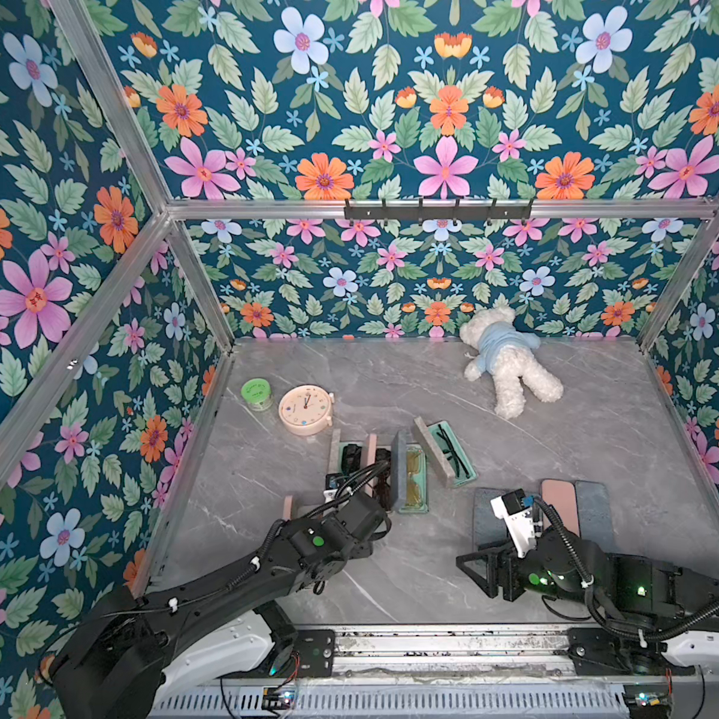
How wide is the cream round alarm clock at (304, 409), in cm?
13.1
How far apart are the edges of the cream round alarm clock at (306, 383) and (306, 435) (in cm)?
13.2
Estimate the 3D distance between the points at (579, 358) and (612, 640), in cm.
68.1
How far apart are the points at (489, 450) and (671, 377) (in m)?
0.556
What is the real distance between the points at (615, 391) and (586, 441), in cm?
18.7
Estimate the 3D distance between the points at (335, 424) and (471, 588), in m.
0.470
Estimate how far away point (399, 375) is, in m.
1.147
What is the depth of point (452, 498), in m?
0.936
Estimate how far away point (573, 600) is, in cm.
58.6
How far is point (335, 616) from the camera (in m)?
0.793
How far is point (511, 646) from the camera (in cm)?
76.2
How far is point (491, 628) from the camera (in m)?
0.781
